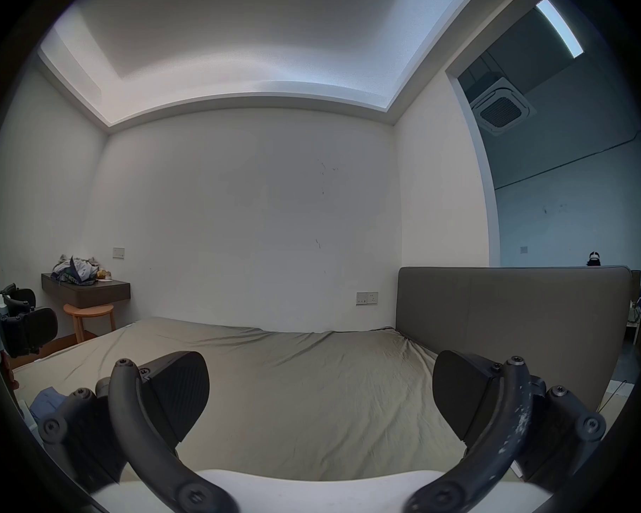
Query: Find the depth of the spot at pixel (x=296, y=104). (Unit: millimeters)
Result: Somewhere near 1409 millimeters.
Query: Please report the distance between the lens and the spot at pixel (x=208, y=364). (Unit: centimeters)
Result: It's about 76.2 centimeters away.
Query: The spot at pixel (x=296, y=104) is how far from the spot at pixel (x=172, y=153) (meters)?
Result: Roughly 1.183 meters.
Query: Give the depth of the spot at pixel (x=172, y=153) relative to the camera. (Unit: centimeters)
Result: Close to 129.3 centimeters.
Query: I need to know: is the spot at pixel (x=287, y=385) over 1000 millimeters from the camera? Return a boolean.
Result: false
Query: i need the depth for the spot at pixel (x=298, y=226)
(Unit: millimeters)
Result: 1437 millimeters from the camera.
